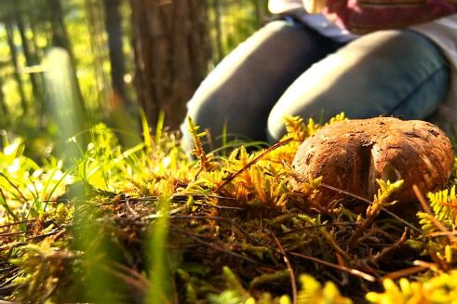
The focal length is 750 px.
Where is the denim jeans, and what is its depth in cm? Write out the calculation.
Location: (317, 80)
Edges: (191, 99), (448, 65)
Apparent size = sqrt((448 - 191)**2 + (99 - 65)**2) = 259 px
True size ~ 52.0 cm
Depth = focal length * true size / apparent size = 750 * 52.0 / 259 = 150.6 cm
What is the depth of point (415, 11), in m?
1.493
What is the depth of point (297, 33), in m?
1.669
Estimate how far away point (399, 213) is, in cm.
98.3
